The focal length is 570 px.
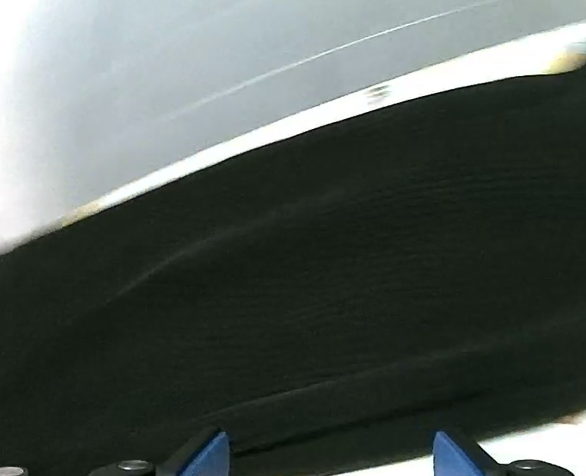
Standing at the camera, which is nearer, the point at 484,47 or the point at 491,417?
the point at 491,417

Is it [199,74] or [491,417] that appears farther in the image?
[199,74]

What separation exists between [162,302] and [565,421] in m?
0.19

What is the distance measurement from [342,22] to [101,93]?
26.9cm

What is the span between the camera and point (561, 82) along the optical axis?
0.908 feet

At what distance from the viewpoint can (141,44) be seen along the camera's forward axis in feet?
1.88

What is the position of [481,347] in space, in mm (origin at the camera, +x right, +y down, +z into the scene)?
(67, 38, 195)

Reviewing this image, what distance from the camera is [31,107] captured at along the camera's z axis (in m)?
0.61

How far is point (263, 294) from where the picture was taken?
253 mm

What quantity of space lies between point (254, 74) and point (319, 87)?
2.78 inches

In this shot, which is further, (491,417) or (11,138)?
(11,138)

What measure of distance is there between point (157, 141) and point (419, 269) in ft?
1.59

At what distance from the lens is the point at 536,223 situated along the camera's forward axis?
218mm

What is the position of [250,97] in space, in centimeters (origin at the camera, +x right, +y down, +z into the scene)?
(-4.6, -15.2, 61.5)

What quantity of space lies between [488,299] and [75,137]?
0.56m

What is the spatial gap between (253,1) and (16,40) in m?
0.26

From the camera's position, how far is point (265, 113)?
62.4cm

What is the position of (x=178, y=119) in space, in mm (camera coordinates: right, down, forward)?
(-127, -134, 629)

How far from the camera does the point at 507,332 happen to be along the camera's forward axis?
194mm

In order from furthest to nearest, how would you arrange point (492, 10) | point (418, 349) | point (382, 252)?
point (492, 10)
point (382, 252)
point (418, 349)

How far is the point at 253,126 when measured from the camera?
0.63 metres

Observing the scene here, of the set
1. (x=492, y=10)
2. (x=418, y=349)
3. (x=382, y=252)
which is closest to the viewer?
(x=418, y=349)

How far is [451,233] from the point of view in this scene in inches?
9.14
